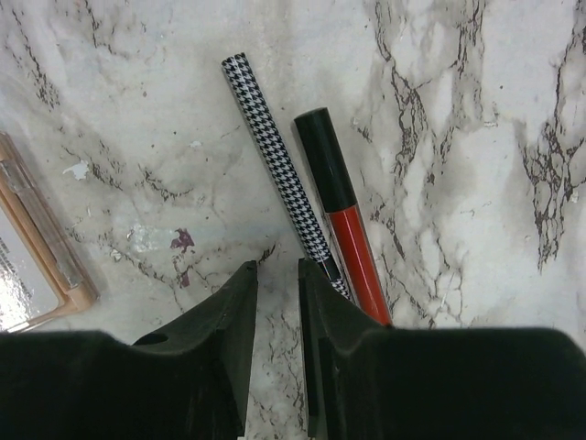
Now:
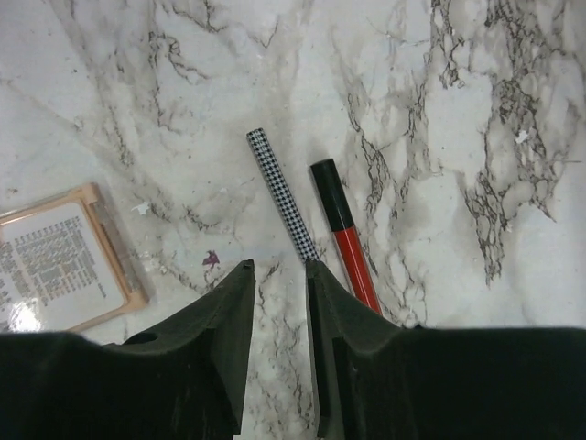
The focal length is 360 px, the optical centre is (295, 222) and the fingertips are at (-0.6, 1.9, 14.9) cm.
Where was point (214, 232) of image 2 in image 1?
[185, 203]
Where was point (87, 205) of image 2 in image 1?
out of view
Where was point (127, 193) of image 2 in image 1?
[55, 148]
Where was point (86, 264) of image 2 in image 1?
out of view
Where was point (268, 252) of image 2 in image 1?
[260, 230]
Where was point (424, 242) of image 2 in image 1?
[466, 216]
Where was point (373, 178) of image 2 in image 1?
[405, 128]
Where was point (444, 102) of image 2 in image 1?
[509, 19]
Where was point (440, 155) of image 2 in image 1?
[497, 97]
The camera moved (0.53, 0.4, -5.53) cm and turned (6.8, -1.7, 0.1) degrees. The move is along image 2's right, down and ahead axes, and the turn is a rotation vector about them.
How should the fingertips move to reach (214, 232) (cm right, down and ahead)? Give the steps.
In image 1: (185, 203)
Lens distortion: small
Without the rotation = (185, 203) rotated by (-6.8, 1.7, -0.1) degrees = (197, 246)
Parallax in x = 197 - 214 = -17 px
Pixels from centre = 197 - 295 = -98 px
Depth = (focal length × move right - pixels from centre × move ahead) / parallax = (360 × 0.53 - (-98) × (-5.53)) / (-17) = (190.8 - 541.94) / (-17) = -351.14 / (-17) = 20.7 cm
Right of the camera = (x - centre x) × depth / focal length = (214 - 295) × 20.7 / 360 = -4.7 cm
Down from the camera = (y - centre y) × depth / focal length = (232 - 222) × 20.7 / 360 = 0.6 cm
Offset = (right, down, depth) - fingertips = (-4.7, 0.6, 20.7) - (-0.6, 1.9, 14.9) = (-4.1, -1.3, 5.8) cm
Is that point where the fingertips would close? no
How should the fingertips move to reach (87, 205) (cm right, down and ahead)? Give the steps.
In image 1: out of view, so can't triangulate
Depth by eye ≈ 17.7 cm
Right of the camera ≈ -10.4 cm
Down from the camera ≈ -0.8 cm
Offset = (right, down, depth) - fingertips = (-10.4, -0.8, 17.7) - (-0.6, 1.9, 14.9) = (-9.8, -2.7, 2.8) cm
Is that point where the fingertips would close? no
